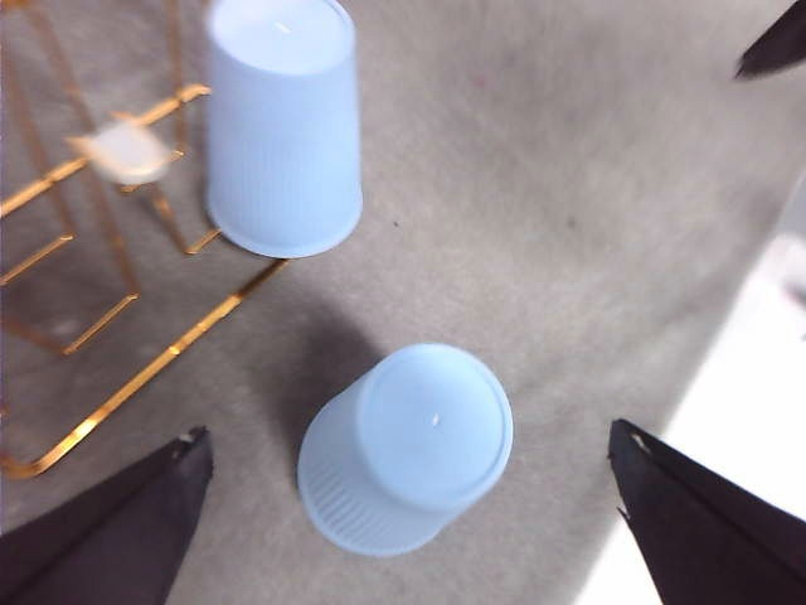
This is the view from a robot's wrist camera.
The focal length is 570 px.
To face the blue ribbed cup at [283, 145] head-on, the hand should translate 2.2 in left and 1.9 in up.
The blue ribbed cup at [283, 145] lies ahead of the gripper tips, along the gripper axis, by 5.7 in.
